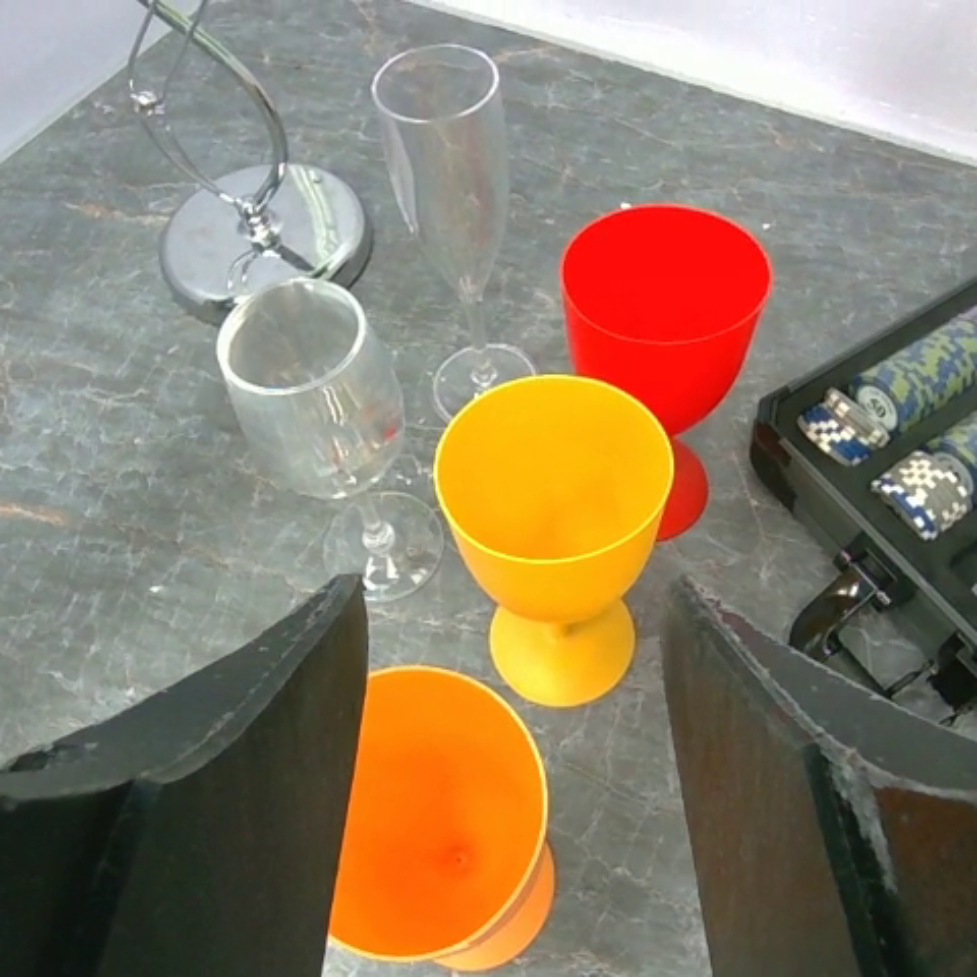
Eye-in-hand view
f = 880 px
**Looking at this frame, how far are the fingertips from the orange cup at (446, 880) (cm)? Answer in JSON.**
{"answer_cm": 23.2}

